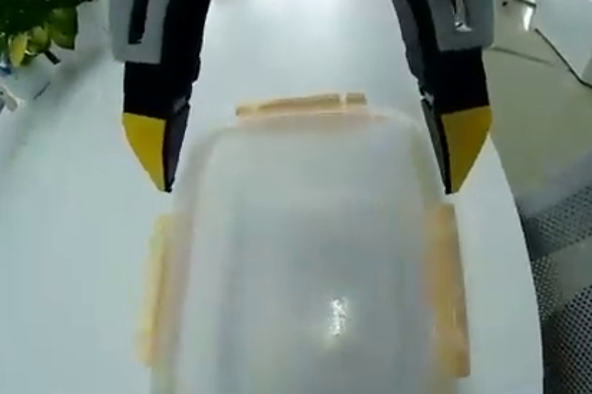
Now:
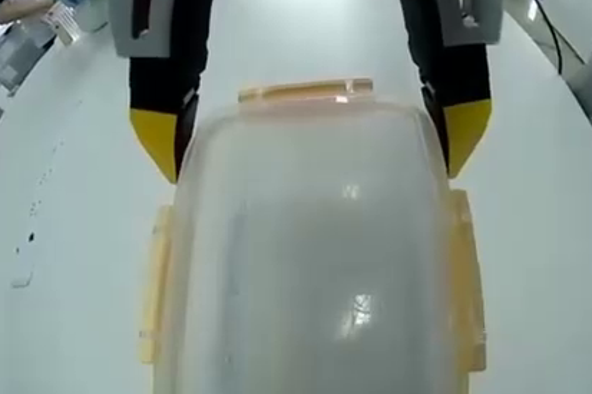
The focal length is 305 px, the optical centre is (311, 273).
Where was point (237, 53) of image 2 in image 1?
[86, 210]
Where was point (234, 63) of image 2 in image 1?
[81, 228]
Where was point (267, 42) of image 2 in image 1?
[110, 193]
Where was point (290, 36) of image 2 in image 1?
[129, 183]
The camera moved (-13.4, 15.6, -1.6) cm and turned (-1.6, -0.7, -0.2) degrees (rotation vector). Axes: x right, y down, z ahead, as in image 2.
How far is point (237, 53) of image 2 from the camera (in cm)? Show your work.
Match in image 1: (86, 210)
Lens distortion: too large to triangulate
Depth by eye ~ 24.2 cm
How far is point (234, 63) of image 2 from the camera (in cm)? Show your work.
Match in image 1: (81, 228)
Lens distortion: too large to triangulate
Depth by eye ~ 23.7 cm
